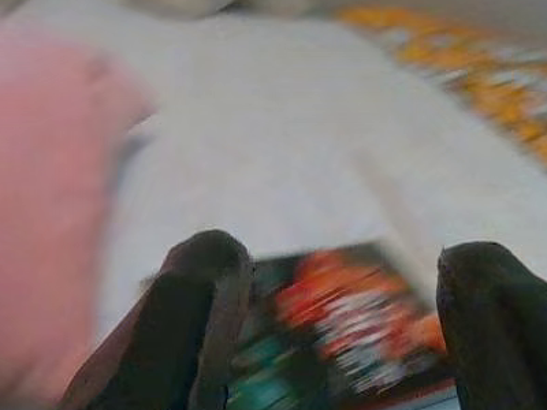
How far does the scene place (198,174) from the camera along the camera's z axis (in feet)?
1.907

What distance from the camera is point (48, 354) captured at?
27.2cm

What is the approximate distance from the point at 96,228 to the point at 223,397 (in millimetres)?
274

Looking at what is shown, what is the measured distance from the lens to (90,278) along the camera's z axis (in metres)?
0.311

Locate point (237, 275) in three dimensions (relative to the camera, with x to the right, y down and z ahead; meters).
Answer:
(-0.006, 0.012, 0.094)

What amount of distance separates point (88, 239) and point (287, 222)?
0.237 metres

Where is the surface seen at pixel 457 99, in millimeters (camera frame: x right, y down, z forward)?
(323, -185, 963)

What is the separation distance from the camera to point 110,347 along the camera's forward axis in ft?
0.228

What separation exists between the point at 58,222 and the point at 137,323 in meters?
0.262

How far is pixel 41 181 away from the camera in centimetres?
32.2

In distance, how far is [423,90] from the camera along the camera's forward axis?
97.2 centimetres

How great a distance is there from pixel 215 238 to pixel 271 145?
580 mm

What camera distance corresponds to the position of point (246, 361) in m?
0.369

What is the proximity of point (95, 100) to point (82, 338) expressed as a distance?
196mm

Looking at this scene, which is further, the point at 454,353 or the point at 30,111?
the point at 30,111

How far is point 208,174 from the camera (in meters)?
0.585

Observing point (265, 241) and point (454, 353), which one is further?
point (265, 241)

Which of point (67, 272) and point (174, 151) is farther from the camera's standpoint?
point (174, 151)

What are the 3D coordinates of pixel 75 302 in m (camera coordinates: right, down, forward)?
(-0.102, 0.051, 0.293)

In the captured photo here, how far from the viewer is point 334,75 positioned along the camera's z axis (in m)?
0.961

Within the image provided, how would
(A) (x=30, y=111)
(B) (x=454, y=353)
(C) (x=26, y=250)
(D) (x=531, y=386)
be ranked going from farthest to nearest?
(A) (x=30, y=111)
(C) (x=26, y=250)
(B) (x=454, y=353)
(D) (x=531, y=386)

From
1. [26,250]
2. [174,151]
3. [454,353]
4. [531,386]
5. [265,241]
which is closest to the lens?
[531,386]

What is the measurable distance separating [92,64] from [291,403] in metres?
0.308
